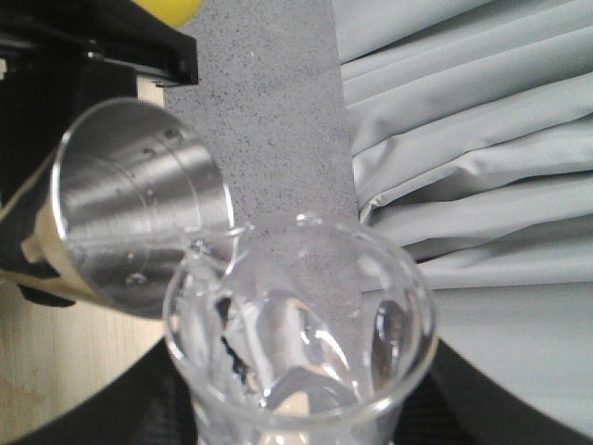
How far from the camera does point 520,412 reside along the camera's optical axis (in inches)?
2.71

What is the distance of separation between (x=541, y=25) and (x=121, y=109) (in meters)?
0.477

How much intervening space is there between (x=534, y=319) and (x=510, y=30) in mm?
306

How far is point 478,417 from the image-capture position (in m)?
0.067

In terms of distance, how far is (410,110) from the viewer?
0.525 metres

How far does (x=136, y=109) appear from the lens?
0.333 feet

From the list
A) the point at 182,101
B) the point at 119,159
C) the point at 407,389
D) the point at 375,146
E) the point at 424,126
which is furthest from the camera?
the point at 375,146

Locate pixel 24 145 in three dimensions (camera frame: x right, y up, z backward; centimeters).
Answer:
(-7.4, 1.8, -12.3)

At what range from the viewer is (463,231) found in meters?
0.480

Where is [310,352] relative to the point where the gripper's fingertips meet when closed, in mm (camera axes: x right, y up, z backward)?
(2, -6, -6)

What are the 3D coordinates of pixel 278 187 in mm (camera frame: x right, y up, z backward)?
(-19, 22, -407)

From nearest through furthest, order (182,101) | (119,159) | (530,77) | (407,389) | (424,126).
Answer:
(407,389)
(119,159)
(182,101)
(530,77)
(424,126)

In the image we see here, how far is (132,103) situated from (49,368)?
14.8 cm

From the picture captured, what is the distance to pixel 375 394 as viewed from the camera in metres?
0.078

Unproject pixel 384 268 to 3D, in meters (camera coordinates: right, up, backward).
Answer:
(0.018, -0.012, -0.098)

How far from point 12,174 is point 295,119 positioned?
1.127ft

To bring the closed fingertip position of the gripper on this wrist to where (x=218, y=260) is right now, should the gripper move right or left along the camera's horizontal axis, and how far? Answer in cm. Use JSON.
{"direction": "left", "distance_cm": 2.0}

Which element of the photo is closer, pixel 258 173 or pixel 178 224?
pixel 178 224

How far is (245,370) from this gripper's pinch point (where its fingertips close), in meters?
0.017

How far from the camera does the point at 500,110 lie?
0.470 meters

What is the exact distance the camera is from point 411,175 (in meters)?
0.511

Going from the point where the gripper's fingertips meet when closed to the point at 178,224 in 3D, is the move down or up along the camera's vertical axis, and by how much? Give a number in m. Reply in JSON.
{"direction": "up", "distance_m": 0.029}

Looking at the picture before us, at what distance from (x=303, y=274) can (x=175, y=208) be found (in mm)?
36

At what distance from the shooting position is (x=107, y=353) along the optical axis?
218mm

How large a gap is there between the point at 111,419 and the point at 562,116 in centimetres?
47.2

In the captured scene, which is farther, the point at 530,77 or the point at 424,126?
the point at 424,126
